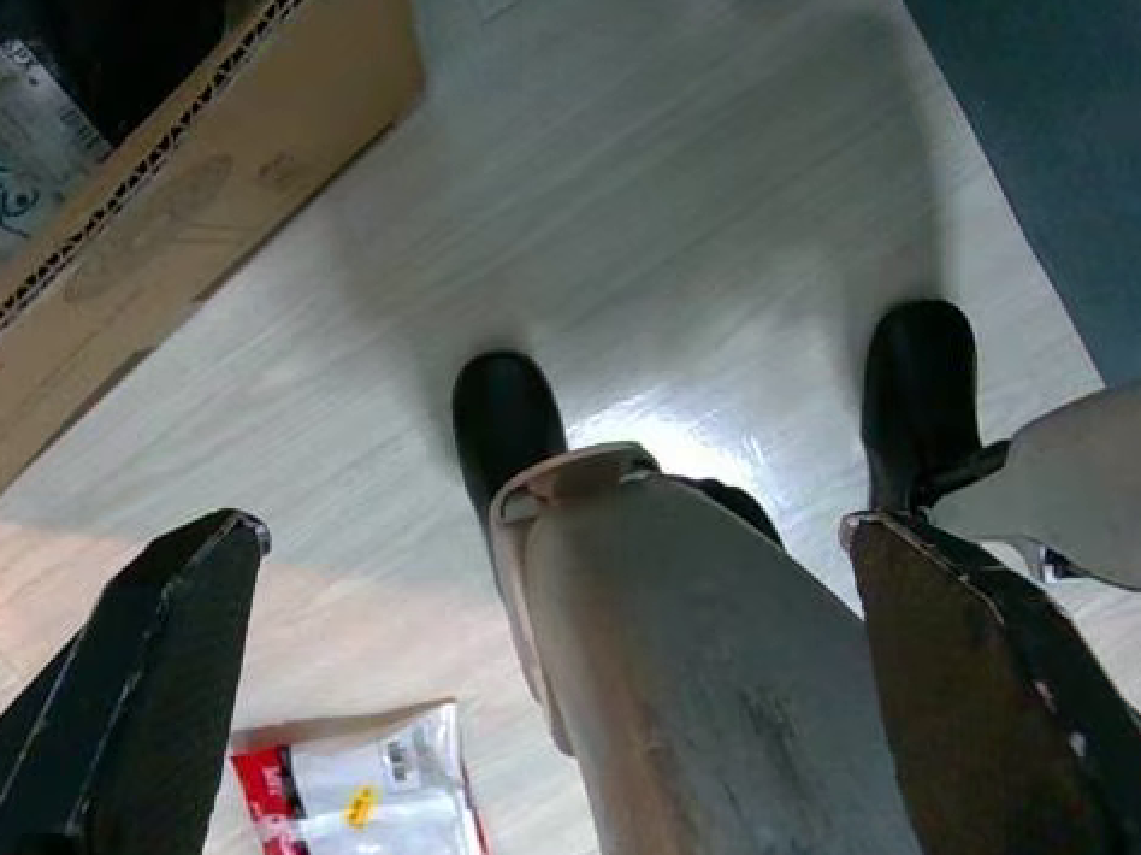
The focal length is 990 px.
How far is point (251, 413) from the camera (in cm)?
62.0
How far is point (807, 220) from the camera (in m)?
0.615
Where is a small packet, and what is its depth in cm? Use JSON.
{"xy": [374, 798], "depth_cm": 68.4}
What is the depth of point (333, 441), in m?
0.625
